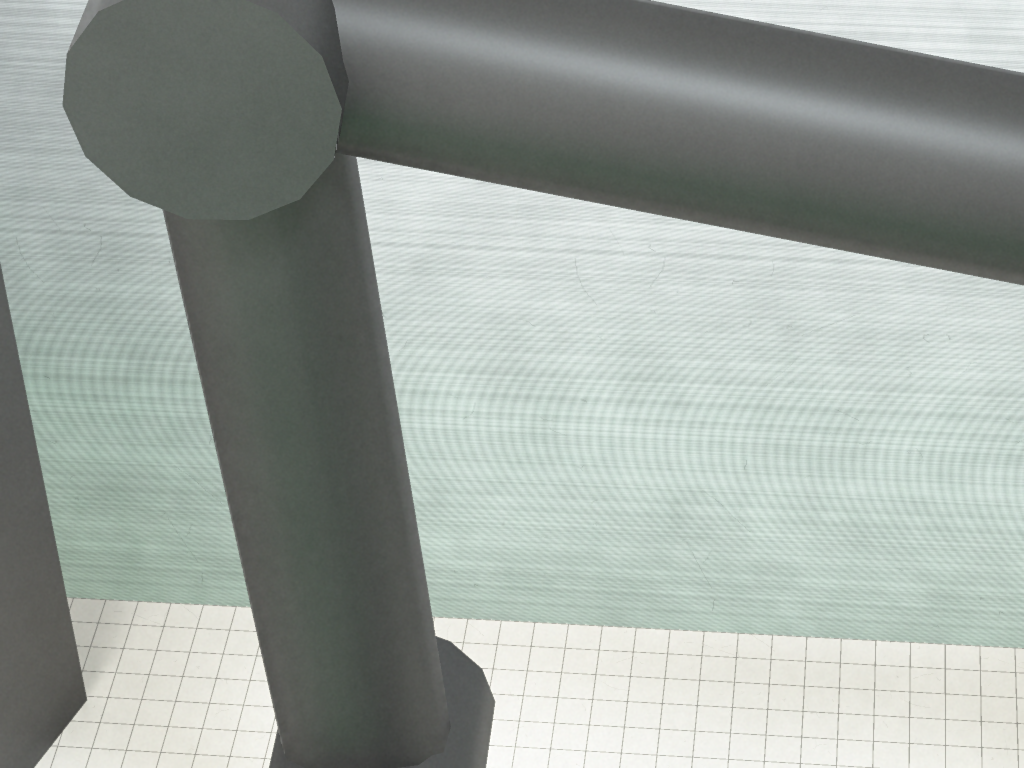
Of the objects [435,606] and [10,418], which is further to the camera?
[435,606]

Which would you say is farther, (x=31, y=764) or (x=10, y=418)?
(x=31, y=764)

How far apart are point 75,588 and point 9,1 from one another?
0.491m

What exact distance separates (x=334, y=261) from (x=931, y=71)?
248 millimetres

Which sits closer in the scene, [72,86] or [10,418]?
[72,86]

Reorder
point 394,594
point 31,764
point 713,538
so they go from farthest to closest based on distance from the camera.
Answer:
point 713,538 → point 31,764 → point 394,594

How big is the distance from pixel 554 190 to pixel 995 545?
859 mm

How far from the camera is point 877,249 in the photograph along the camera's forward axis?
1073mm

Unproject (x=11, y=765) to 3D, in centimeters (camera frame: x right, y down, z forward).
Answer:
(-28.8, 21.9, 159.6)

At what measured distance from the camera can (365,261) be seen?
3.735 feet

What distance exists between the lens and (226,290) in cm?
111.2

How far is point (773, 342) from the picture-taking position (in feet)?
5.800

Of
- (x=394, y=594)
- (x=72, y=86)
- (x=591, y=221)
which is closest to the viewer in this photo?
(x=72, y=86)

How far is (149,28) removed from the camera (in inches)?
39.89

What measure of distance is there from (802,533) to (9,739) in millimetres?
569

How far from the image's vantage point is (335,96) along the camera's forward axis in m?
1.024

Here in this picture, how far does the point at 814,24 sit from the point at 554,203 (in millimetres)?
207

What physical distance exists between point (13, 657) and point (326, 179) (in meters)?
0.569

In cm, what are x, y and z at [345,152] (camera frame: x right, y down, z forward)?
(-6.5, -9.0, 107.6)

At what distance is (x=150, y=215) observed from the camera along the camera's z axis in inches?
69.35

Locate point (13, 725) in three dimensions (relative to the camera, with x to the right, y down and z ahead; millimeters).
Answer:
(-285, 195, 1586)

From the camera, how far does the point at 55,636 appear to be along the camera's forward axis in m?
1.607

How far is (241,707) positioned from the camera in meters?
1.652
